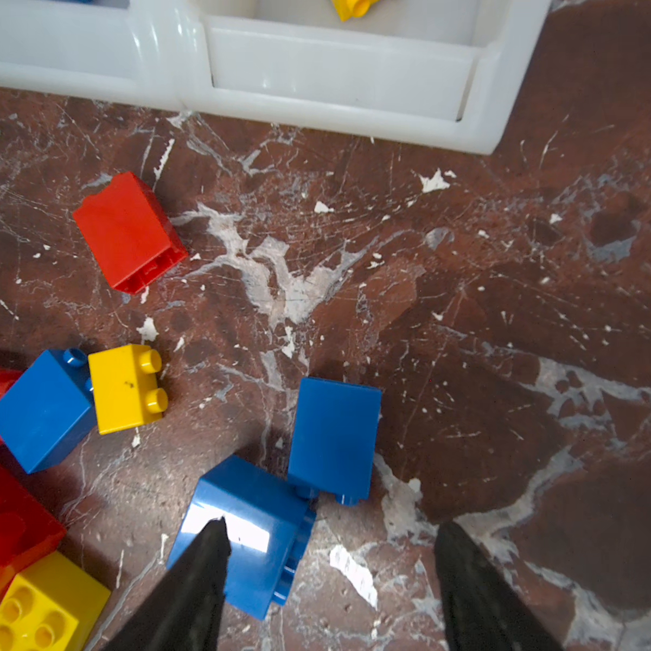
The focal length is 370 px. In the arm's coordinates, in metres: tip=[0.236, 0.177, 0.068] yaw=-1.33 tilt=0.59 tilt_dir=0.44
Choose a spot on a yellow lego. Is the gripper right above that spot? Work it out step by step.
Yellow lego: pixel (128, 394)
Going straight down, the gripper lands at: (338, 483)
Offset right in the image ≈ -0.086 m
Offset up in the image ≈ 0.030 m
Image right, in the arm's axes = (cos(yaw), sin(yaw)) = (cos(-1.33), sin(-1.33)) = (0.238, -0.971)
Image up, in the arm's axes = (-sin(yaw), cos(yaw)) = (0.971, 0.238)
Move = offset right × image right + offset up × image up = -0.086 × (0.238, -0.971) + 0.030 × (0.971, 0.238) = (0.009, 0.091) m
New position = tip + move = (0.236, 0.177) + (0.009, 0.091) = (0.245, 0.268) m
Distance to move = √(0.009² + 0.091²) = 0.091 m
Lined up (within 0.02 m)? 0.091 ≥ 0.02, so no
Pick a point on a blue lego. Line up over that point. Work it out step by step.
Blue lego: pixel (42, 416)
Going straight down, the gripper lands at: (338, 483)
Offset right in the image ≈ -0.124 m
Offset up in the image ≈ 0.022 m
Image right, in the arm's axes = (cos(yaw), sin(yaw)) = (cos(-1.33), sin(-1.33)) = (0.238, -0.971)
Image up, in the arm's axes = (-sin(yaw), cos(yaw)) = (0.971, 0.238)
Move = offset right × image right + offset up × image up = -0.124 × (0.238, -0.971) + 0.022 × (0.971, 0.238) = (-0.008, 0.126) m
New position = tip + move = (0.236, 0.177) + (-0.008, 0.126) = (0.228, 0.303) m
Distance to move = √((-0.008)² + 0.126²) = 0.126 m
Already lined up (within 0.02 m)? 0.126 ≥ 0.02, so no
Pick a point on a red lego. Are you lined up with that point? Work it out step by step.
Red lego: pixel (132, 238)
Going straight down, the gripper lands at: (338, 483)
Offset right in the image ≈ -0.086 m
Offset up in the image ≈ 0.092 m
Image right, in the arm's axes = (cos(yaw), sin(yaw)) = (cos(-1.33), sin(-1.33)) = (0.238, -0.971)
Image up, in the arm's axes = (-sin(yaw), cos(yaw)) = (0.971, 0.238)
Move = offset right × image right + offset up × image up = -0.086 × (0.238, -0.971) + 0.092 × (0.971, 0.238) = (0.069, 0.105) m
New position = tip + move = (0.236, 0.177) + (0.069, 0.105) = (0.305, 0.282) m
Distance to move = √(0.069² + 0.105²) = 0.126 m
Lined up (within 0.02 m)? 0.126 ≥ 0.02, so no
